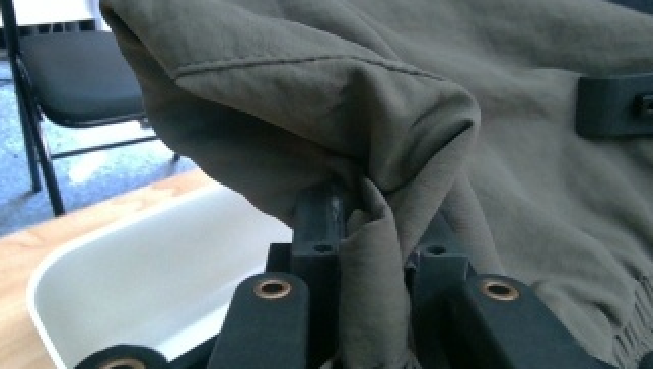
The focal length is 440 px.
Say the depth of the cloth located at x=376, y=268. Measure in m.
0.07
If I'm looking through this camera, how far away is the white tray located at x=140, y=276? Measure in m.
0.28
Depth order question: does the spot at pixel x=92, y=276 come after the spot at pixel x=576, y=171 going away from the camera? Return a boolean.
true
How far off is the spot at pixel x=282, y=23 from whoever took this picture? Measure in m.
0.10
What is the depth value of the spot at pixel x=556, y=333? Measure in m.
0.06
For the log: distance between the spot at pixel x=576, y=171 and the white tray located at x=140, y=276? Measure in m.
0.25
I want to know how far the spot at pixel x=455, y=43 is from the camera. Measure in m.
0.18
